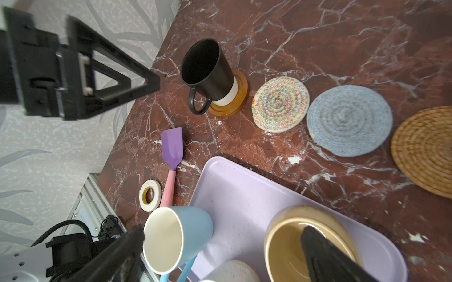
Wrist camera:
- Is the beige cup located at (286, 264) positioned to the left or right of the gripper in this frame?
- Right
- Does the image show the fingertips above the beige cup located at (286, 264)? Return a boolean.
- True
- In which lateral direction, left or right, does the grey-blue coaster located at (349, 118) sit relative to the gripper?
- Right
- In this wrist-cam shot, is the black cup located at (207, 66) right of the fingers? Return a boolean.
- False
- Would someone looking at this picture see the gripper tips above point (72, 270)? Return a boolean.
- True
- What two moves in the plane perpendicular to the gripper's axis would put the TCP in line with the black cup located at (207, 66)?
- Left: 0.8 inches / up: 2.8 inches
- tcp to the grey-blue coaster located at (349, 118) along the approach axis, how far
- About 6.7 inches
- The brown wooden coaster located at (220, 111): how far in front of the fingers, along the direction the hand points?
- About 11.4 inches
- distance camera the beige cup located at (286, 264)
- About 7.9 inches
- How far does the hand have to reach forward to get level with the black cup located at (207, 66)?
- About 11.9 inches
